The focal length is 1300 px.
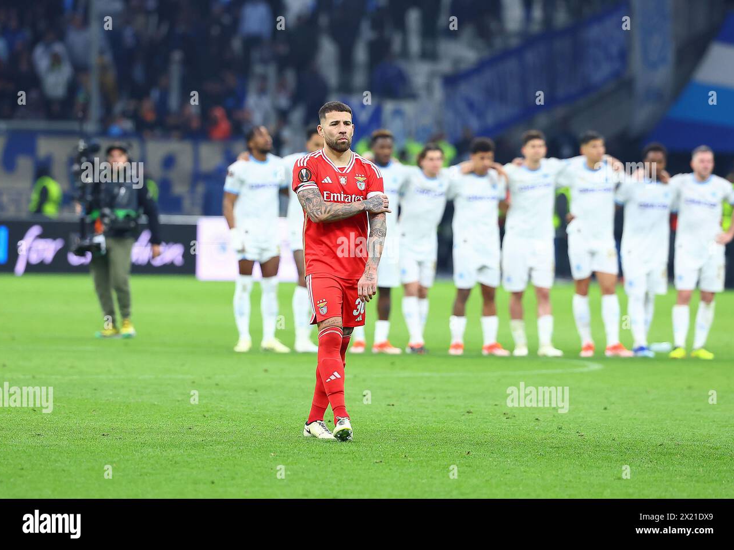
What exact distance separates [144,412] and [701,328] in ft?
24.6

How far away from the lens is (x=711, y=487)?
6.75 meters

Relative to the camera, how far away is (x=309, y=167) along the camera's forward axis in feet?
26.9

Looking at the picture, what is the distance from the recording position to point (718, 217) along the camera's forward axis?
1461 cm

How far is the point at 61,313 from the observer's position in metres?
18.3

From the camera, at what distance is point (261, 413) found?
940 centimetres

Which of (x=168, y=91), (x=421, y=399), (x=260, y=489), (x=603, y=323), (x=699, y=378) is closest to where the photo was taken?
(x=260, y=489)

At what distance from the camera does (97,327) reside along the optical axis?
16862mm

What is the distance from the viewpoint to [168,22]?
31.4m

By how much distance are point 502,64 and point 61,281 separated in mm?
12435

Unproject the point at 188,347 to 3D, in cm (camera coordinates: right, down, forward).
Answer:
(-199, 80, 1447)

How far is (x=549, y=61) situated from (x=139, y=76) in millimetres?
9831

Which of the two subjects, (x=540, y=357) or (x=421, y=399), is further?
(x=540, y=357)

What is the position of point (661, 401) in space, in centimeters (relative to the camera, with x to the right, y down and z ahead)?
(239, 103, 1058)

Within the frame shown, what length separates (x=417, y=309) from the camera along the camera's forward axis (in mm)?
14297

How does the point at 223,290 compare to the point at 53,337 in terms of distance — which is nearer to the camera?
the point at 53,337

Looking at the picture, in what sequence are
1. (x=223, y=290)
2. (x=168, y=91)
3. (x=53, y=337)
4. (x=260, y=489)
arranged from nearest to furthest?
1. (x=260, y=489)
2. (x=53, y=337)
3. (x=223, y=290)
4. (x=168, y=91)

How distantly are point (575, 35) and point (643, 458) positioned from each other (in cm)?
2527

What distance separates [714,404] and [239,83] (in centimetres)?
2259

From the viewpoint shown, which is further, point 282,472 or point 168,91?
point 168,91

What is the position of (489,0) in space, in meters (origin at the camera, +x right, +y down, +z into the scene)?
(3.23, -7.23, 34.19)

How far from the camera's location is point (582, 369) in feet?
42.1

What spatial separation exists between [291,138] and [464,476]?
23867mm
